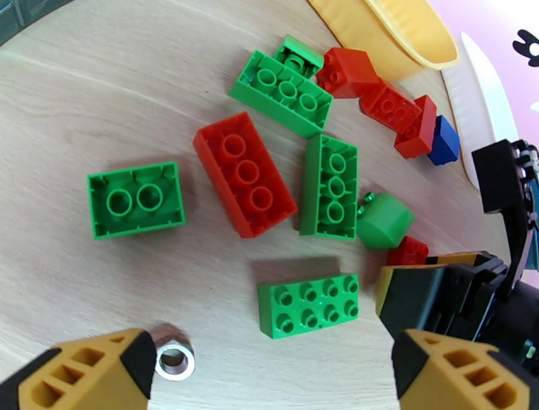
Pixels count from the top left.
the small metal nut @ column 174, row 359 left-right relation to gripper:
left
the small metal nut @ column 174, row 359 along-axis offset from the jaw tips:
0.026 m
